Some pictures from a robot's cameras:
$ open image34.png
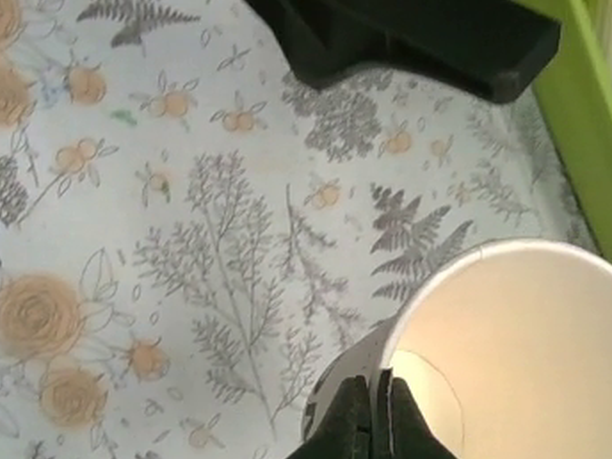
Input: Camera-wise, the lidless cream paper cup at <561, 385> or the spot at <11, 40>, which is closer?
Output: The lidless cream paper cup at <561, 385> is closer.
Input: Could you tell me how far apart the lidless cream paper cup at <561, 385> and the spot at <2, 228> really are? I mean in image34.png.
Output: Close to 26.8 cm.
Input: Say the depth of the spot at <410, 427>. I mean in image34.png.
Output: Depth: 10.7 cm.
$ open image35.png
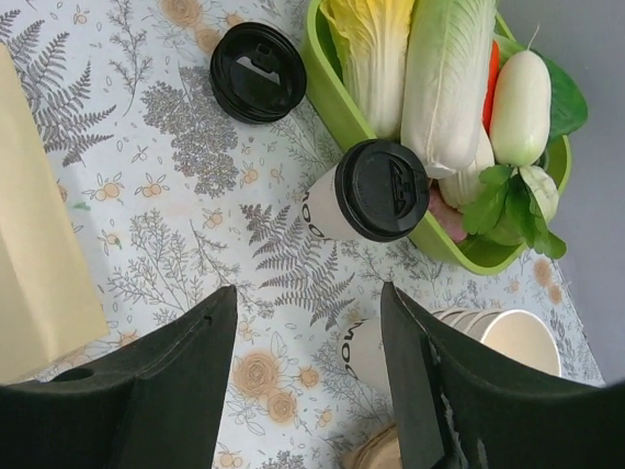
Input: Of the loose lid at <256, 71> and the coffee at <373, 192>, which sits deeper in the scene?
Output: I think the loose lid.
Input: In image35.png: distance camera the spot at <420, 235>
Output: Maybe 47.3 cm.
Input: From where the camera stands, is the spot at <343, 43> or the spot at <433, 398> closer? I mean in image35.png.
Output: The spot at <433, 398> is closer to the camera.
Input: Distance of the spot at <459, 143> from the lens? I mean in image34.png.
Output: I'd say 43.9 cm.
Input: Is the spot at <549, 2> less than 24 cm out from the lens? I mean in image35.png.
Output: Nope.
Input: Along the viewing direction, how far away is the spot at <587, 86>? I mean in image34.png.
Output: 39.4 cm from the camera.
